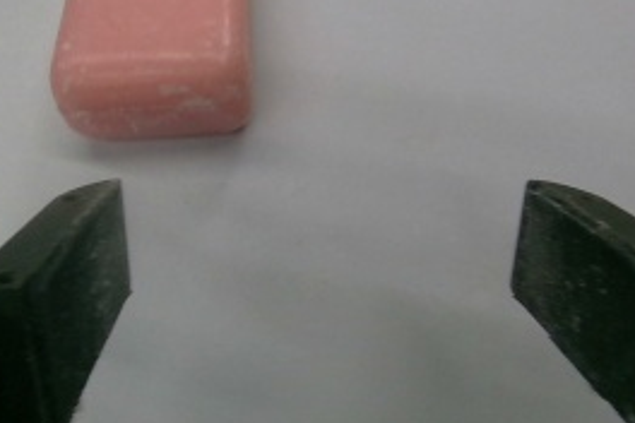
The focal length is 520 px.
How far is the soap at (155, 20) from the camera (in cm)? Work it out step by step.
Real span ≈ 5.1 cm
Opposite edges: (61, 24), (249, 18)
Span in the image = √((249 - 61)² + (24 - 18)²) = 188 px
Distance = focal length × real span / span in the image = 520 × 5.1 / 188 = 14.1 cm
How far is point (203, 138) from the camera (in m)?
0.151
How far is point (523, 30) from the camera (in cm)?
16.3
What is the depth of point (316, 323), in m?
0.122
